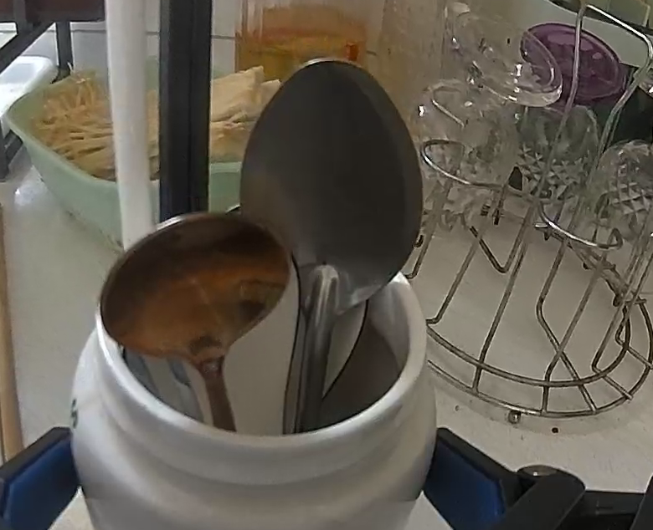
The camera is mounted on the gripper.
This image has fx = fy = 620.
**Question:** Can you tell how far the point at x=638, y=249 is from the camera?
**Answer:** approx. 313 millimetres

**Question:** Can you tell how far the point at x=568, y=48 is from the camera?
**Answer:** approx. 274 millimetres

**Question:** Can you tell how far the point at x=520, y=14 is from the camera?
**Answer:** approx. 354 millimetres

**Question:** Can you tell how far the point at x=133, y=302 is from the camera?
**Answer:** approx. 93 millimetres

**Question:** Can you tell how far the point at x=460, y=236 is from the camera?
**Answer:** approx. 367 millimetres

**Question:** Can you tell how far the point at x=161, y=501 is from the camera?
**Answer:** approx. 92 millimetres

